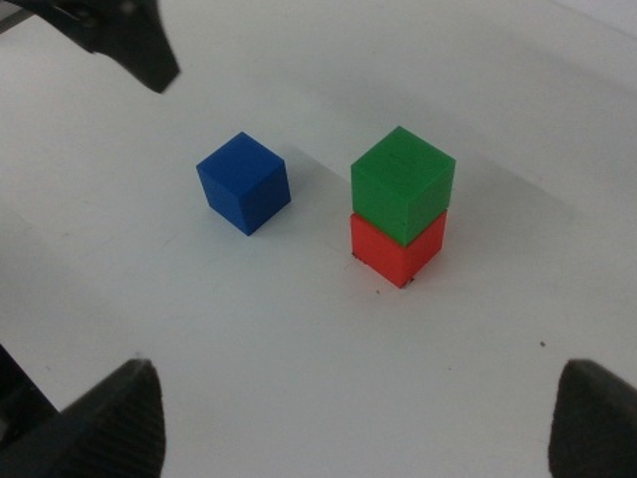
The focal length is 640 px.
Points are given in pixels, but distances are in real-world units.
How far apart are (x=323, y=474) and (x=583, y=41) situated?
470 millimetres

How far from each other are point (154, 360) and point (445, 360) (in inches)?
8.14

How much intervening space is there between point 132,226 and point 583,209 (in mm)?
363

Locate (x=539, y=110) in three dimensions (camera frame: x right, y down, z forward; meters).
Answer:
(0.197, -0.114, 0.572)

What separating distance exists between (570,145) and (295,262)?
0.842 feet

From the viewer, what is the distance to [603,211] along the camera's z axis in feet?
1.67

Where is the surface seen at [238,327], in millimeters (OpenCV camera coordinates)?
(-59, 65, 473)

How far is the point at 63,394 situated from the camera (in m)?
0.45

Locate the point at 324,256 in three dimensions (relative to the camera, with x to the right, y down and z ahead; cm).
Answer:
(0.5, 1.4, 50.1)

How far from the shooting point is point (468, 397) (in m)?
0.43

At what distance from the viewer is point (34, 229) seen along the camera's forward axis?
1.761ft

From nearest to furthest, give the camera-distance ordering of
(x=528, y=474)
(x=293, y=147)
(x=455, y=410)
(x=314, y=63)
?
(x=528, y=474), (x=455, y=410), (x=293, y=147), (x=314, y=63)

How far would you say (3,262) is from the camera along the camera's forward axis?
52.1cm

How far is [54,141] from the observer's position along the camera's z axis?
1.939 feet

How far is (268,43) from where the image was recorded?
2.112 ft

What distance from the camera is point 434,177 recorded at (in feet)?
1.33

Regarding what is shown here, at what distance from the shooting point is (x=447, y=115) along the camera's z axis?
574 mm

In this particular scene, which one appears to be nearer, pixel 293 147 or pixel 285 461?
pixel 285 461

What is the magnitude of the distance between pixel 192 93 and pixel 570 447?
555 mm

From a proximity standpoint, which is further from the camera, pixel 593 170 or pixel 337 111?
pixel 337 111

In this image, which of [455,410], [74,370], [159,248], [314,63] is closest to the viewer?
[455,410]

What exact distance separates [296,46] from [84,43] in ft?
1.08

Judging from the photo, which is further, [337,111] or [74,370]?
[337,111]
